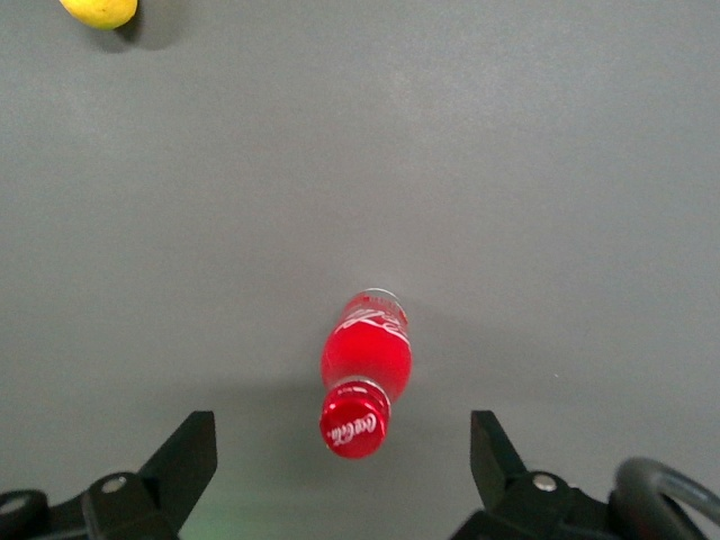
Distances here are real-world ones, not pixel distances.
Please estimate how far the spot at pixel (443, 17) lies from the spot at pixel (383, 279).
20.6 centimetres

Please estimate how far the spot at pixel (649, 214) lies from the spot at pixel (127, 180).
41.7 centimetres

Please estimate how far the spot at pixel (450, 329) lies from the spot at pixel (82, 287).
30.9 centimetres

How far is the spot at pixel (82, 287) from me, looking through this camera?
36.2 centimetres

